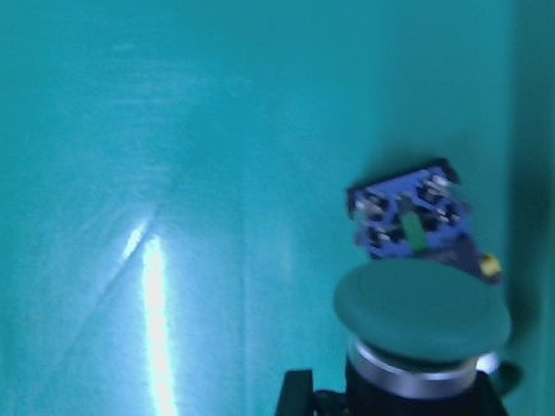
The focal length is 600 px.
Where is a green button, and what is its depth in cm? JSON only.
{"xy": [415, 309], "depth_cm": 13.8}
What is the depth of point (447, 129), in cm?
20.1
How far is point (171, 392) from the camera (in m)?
0.217
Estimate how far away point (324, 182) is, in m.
0.206
